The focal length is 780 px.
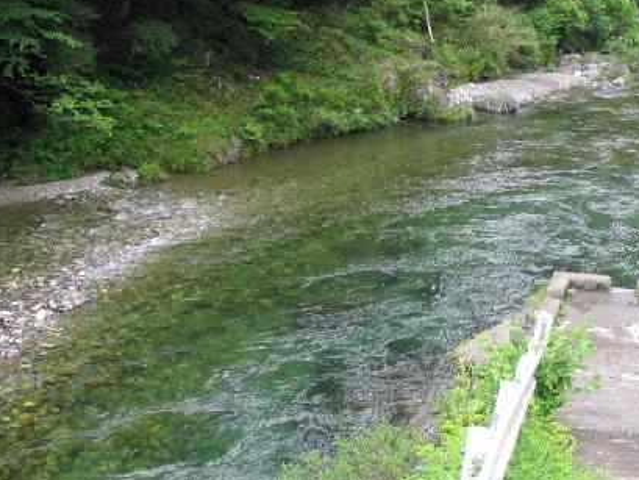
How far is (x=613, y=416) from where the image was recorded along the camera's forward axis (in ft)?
19.3

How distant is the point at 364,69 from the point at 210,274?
38.3 ft

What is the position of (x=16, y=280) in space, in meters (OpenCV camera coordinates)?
(-4.01, 0.55, 10.68)

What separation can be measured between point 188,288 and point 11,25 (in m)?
6.42

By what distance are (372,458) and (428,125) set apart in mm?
15751

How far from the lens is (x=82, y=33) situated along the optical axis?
16901 millimetres

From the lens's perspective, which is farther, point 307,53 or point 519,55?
point 519,55

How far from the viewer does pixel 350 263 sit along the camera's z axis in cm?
1139

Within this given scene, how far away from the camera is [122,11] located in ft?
61.8

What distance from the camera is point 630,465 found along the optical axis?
198 inches

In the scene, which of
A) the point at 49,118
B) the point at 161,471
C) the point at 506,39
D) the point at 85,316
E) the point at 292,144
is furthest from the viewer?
the point at 506,39

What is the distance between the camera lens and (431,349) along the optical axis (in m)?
8.49

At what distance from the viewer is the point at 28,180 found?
14.8 m

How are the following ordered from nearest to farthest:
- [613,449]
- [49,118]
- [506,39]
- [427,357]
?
1. [613,449]
2. [427,357]
3. [49,118]
4. [506,39]

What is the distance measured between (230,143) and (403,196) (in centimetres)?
474

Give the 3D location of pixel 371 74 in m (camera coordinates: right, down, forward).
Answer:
(1.40, -4.41, 21.23)

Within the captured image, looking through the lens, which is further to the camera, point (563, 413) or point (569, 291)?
point (569, 291)

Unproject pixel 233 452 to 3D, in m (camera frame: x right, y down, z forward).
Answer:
(-0.74, 1.84, 6.76)

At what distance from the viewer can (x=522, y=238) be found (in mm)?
12105

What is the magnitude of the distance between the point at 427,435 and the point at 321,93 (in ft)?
47.2

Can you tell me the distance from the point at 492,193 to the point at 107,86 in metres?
8.68

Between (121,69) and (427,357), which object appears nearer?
(427,357)

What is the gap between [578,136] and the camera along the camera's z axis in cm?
1900
